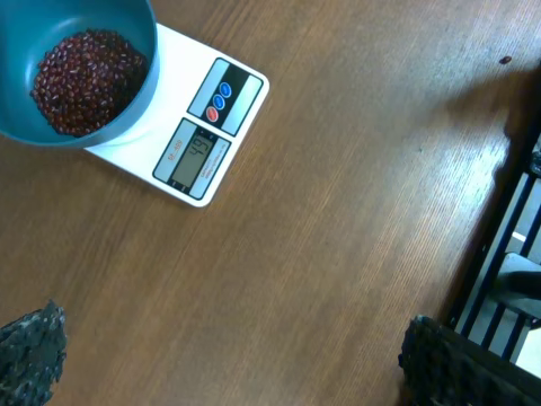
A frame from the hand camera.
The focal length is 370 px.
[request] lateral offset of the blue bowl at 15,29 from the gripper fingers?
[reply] Left: 20.9cm.
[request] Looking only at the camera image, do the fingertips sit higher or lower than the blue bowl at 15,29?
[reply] Lower.
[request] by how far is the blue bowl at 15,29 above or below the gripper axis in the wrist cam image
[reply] Up: 6.9cm.
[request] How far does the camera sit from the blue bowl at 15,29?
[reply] 33.7cm.
